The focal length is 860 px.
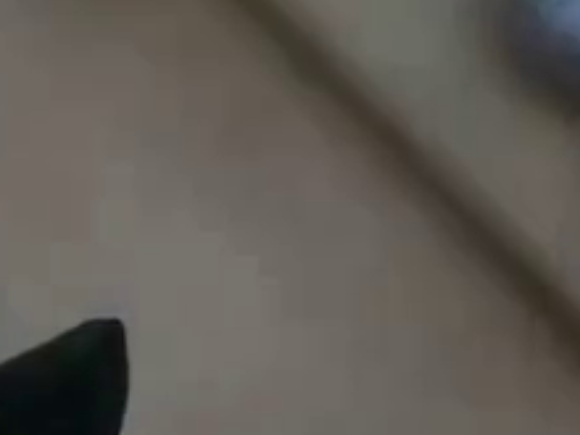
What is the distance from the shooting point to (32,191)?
0.904ft

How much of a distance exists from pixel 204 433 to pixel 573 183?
13.3cm

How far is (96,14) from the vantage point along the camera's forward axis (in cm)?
30.1

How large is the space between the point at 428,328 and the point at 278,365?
50mm

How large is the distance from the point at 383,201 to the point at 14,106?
0.125 m

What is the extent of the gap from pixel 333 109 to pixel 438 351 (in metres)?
0.090

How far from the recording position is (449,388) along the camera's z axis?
26.7 centimetres

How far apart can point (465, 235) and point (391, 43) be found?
6.9cm

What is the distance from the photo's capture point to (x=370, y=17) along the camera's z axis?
0.267 metres

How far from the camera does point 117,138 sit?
284 mm

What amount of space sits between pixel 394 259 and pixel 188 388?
7.7 centimetres

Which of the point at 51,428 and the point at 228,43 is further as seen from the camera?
the point at 228,43

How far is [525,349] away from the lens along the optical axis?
10.79 inches

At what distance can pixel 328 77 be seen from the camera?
0.982 ft

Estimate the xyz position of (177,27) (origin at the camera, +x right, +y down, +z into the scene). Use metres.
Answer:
(-0.038, -0.066, 0.301)

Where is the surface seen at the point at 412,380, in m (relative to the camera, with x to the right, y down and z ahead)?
(0.039, 0.051, 0.267)

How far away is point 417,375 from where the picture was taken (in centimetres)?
26.8

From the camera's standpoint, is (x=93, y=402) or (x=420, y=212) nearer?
(x=93, y=402)

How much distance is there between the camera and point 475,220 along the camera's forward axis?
0.277m

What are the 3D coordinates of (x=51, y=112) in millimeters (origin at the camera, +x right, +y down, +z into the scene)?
(-77, -34, 286)
